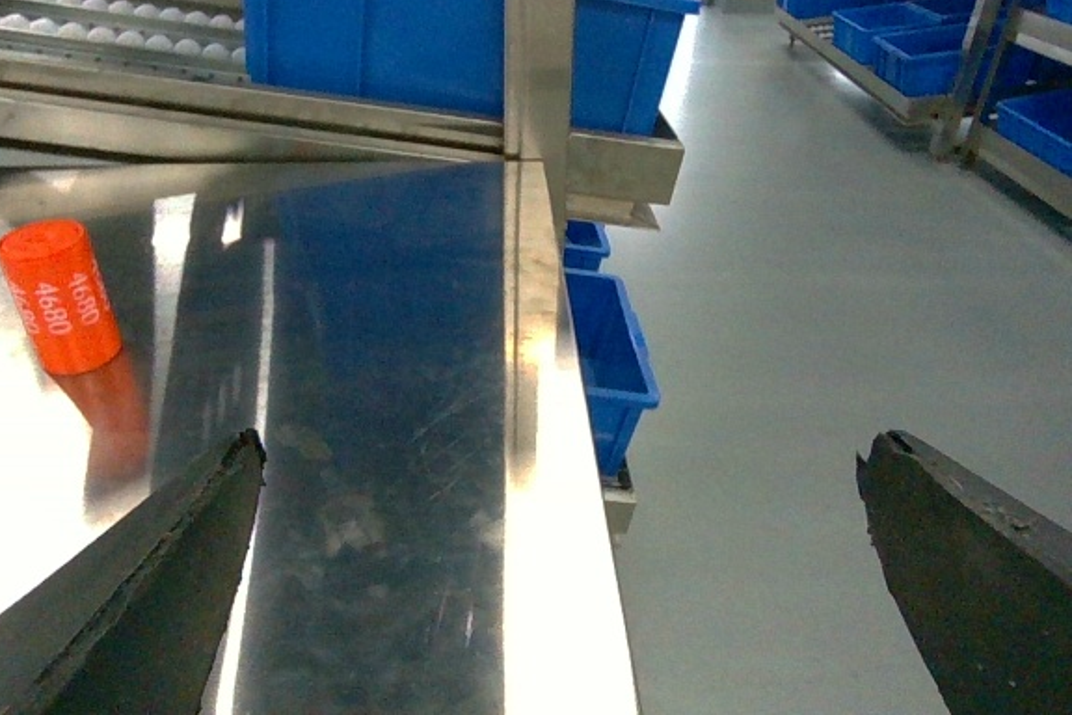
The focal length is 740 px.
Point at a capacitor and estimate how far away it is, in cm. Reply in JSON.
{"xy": [60, 295], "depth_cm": 42.3}
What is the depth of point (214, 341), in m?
0.48
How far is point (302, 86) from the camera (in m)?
0.82
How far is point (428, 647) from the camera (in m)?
0.30
